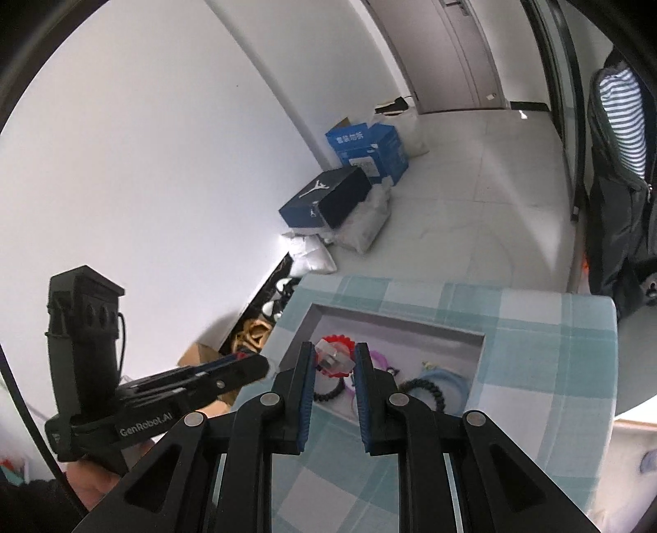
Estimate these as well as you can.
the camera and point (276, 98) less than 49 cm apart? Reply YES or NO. NO
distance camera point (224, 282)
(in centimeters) 96.2 cm
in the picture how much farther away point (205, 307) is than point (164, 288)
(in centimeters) 13.5 cm
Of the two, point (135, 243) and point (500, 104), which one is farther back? point (500, 104)
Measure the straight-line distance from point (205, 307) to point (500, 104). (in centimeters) 249.0 cm
